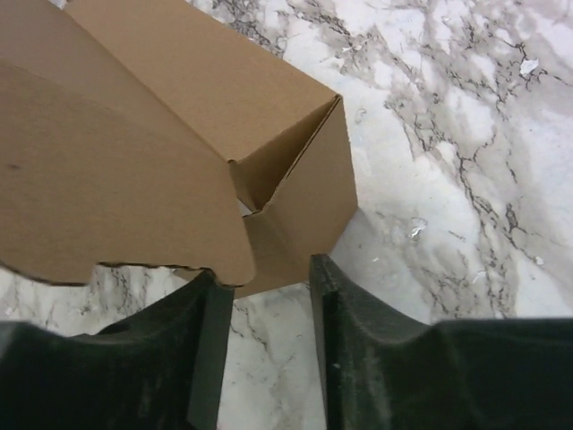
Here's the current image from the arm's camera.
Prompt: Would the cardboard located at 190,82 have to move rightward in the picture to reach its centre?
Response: Yes.

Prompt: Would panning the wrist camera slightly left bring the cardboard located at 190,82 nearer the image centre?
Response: Yes.

